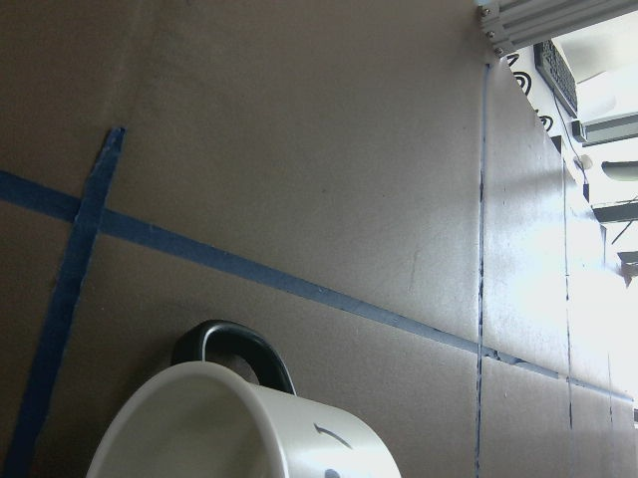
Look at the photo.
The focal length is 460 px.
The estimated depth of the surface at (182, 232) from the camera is 20.8 cm.
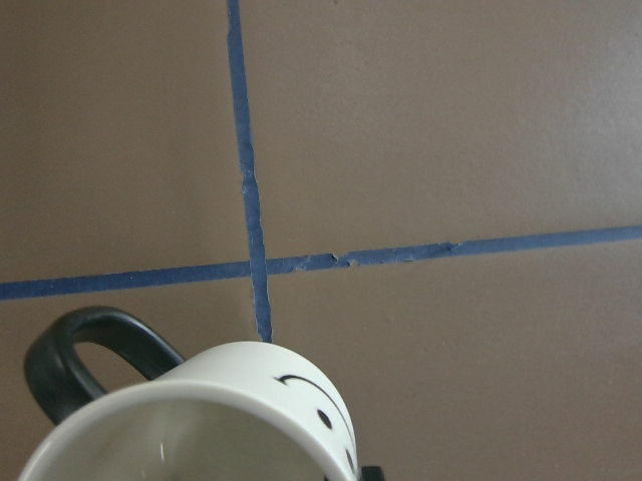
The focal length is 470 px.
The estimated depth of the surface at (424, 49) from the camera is 33.9 cm.
